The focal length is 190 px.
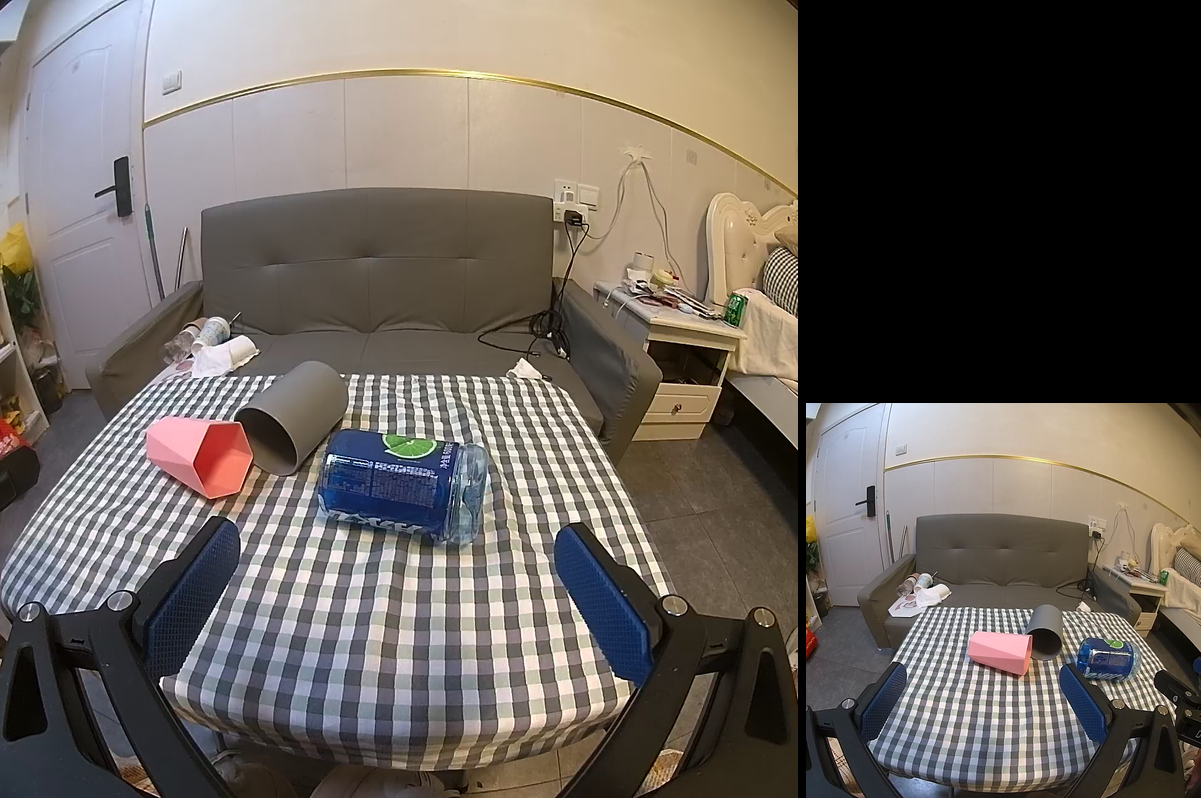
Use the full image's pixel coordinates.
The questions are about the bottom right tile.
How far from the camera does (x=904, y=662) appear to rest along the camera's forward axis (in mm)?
285

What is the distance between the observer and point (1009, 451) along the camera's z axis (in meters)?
0.953

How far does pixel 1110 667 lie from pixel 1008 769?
213mm

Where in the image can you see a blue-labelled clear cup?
(1107, 662)

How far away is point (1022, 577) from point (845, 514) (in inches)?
59.90

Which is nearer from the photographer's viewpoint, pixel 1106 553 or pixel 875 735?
pixel 875 735

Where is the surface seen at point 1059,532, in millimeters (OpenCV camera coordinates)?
(374, -443, 1128)

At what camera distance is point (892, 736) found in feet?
0.523

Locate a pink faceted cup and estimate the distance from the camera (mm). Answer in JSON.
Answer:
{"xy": [1000, 655], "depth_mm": 262}

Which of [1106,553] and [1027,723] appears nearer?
[1027,723]

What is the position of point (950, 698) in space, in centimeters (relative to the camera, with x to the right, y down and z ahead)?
(-7.3, 13.9, 23.3)

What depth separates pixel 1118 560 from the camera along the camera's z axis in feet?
4.366

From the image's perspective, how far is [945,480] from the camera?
102.1 cm

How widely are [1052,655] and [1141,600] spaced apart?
4.525 feet

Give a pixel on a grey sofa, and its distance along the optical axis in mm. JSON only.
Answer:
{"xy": [998, 573], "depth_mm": 1174}

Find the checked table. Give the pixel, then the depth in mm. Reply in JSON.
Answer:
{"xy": [989, 722], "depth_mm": 208}

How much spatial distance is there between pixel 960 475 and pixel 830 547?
1.325m

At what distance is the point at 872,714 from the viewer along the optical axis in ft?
0.181

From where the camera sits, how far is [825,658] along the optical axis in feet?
2.551

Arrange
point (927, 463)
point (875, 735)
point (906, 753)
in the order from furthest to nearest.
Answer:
1. point (927, 463)
2. point (906, 753)
3. point (875, 735)

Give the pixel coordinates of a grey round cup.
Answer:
(1045,632)

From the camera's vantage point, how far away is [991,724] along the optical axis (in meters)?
0.203
